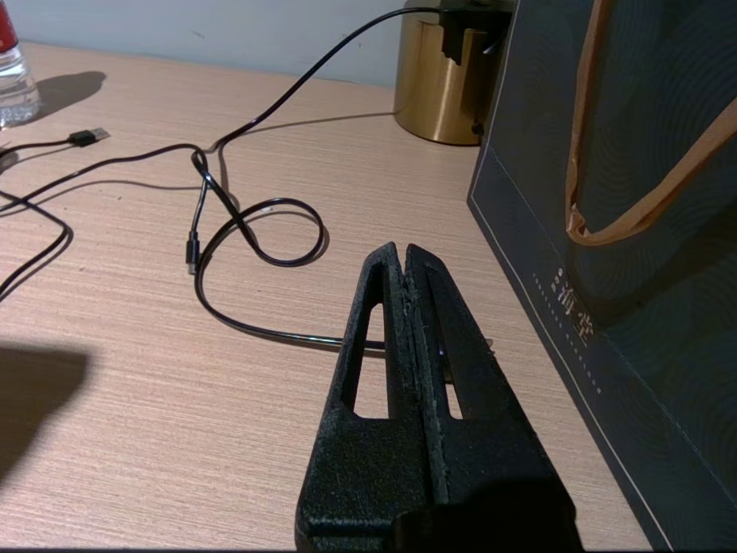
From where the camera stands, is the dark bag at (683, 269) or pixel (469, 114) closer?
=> the dark bag at (683, 269)
